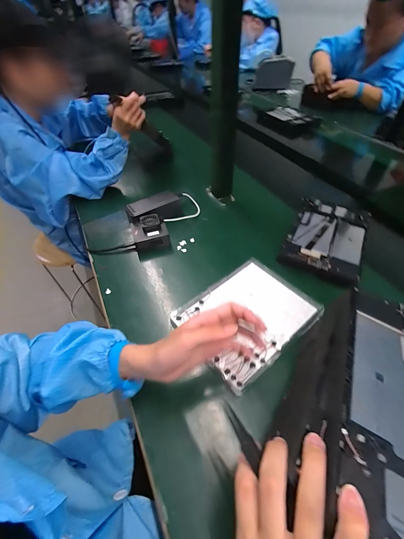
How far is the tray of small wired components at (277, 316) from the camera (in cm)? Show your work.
Endpoints: (230, 390), (320, 304)
Actual size ≈ 21.6 cm
Apparent size = √((320 − 230)² + (390 − 304)²) = 124 px
Focal length ≈ 250 px
Distance = focal length × actual size ÷ apparent size = 250 × 21.6 ÷ 124 = 43.5 cm
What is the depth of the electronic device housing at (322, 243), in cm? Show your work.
Endpoints: (283, 242), (360, 272)
Actual size ≈ 17.8 cm
Apparent size = √((360 − 283)² + (272 − 242)²) = 83 px
Distance = focal length × actual size ÷ apparent size = 250 × 17.8 ÷ 83 = 53.6 cm
